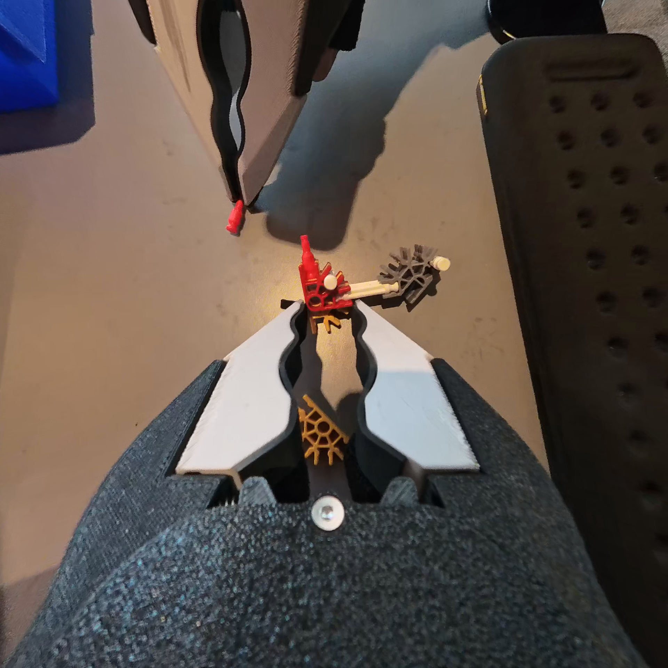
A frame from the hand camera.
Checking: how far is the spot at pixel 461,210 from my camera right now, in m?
Around 0.165 m
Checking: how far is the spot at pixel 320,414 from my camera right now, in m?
Around 0.148 m
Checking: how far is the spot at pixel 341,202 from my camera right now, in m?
Around 0.167 m
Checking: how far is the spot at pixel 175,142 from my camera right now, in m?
Around 0.174 m
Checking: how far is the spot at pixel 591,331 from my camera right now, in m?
Around 0.135 m
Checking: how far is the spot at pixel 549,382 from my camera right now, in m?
Around 0.142 m
